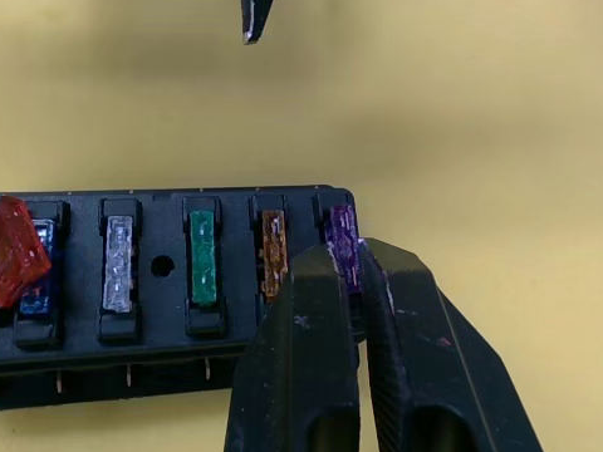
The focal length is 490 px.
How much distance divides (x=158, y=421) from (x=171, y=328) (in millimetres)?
33

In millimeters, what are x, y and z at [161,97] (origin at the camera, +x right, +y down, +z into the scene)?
(-41, -38, 144)

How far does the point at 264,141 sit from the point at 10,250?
0.247ft

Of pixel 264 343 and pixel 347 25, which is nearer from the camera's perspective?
pixel 264 343

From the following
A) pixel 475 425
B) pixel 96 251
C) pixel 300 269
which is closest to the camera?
pixel 475 425

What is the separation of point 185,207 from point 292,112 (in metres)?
0.053

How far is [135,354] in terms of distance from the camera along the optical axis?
102mm

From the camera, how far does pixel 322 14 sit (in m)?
0.159

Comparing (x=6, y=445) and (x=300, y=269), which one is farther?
(x=6, y=445)

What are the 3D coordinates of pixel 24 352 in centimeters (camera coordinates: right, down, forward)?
(-5.5, 2.5, 9.7)

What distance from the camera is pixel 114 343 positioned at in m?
0.102

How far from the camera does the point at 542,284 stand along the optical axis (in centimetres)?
15.0

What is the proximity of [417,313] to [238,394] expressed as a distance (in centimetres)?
2.8

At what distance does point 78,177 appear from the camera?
0.441 ft

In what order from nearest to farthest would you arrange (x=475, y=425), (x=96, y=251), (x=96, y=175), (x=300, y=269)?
(x=475, y=425) < (x=300, y=269) < (x=96, y=251) < (x=96, y=175)

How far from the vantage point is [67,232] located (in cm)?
10.8

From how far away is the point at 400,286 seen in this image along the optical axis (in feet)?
0.251

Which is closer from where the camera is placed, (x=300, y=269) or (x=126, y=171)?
(x=300, y=269)

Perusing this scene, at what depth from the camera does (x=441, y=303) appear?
7.4 cm

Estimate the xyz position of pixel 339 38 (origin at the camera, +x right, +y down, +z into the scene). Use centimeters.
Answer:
(1.3, -6.2, 15.9)

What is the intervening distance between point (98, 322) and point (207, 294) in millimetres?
23

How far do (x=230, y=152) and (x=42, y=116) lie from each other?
0.176 ft

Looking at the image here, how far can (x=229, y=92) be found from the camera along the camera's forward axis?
14.8 centimetres
